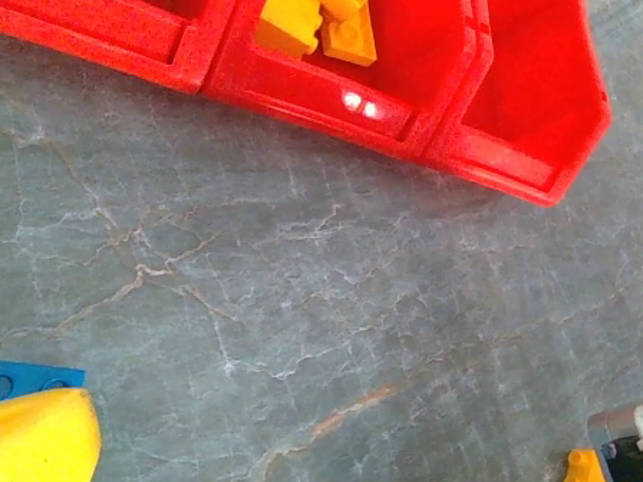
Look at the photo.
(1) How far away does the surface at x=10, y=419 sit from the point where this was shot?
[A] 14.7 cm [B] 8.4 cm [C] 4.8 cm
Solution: B
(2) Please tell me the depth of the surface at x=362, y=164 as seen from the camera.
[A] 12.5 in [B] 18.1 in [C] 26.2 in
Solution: A
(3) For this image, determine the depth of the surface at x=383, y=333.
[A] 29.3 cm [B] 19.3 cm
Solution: A
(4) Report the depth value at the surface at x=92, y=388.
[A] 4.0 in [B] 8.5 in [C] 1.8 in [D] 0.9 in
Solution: B
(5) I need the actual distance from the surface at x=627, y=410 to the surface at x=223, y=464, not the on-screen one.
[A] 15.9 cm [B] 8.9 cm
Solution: A
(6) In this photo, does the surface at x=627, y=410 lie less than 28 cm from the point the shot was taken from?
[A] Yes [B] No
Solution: A
